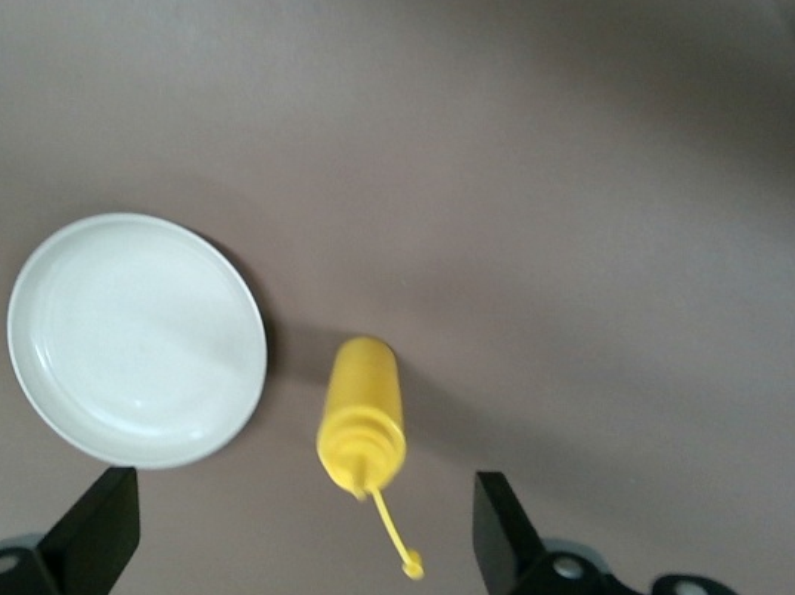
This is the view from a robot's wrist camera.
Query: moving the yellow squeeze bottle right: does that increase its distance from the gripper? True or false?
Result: true
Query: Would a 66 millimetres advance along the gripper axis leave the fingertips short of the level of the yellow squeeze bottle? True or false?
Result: true
